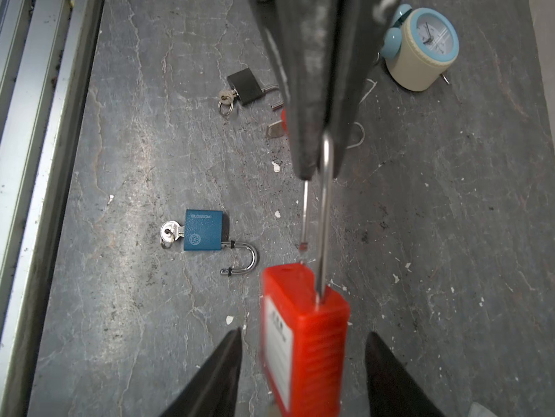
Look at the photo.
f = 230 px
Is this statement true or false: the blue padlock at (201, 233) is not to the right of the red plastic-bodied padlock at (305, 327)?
True.
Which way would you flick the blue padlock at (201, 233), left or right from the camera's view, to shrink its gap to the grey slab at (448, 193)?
Right.
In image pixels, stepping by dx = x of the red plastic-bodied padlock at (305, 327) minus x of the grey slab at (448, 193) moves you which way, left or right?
Left.
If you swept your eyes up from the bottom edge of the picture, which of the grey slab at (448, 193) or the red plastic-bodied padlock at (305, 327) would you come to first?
The red plastic-bodied padlock.
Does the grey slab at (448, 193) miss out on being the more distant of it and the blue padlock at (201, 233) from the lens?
No.
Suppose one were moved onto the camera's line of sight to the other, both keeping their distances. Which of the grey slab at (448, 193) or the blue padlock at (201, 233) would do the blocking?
The blue padlock.
